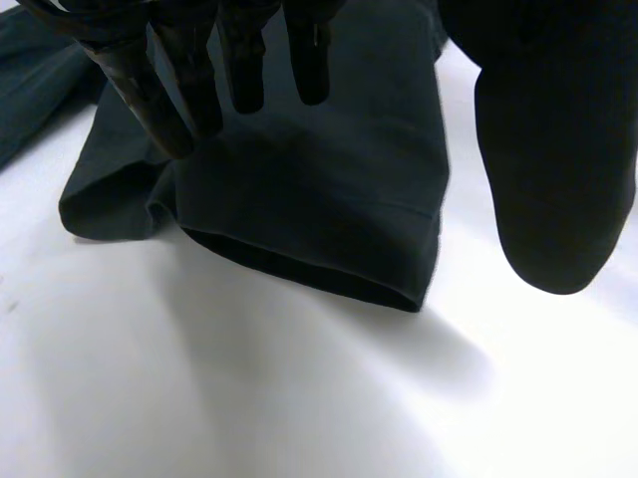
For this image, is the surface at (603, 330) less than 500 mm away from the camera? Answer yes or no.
yes
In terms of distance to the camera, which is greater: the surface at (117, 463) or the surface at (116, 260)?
the surface at (116, 260)
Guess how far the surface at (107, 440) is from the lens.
around 271 mm
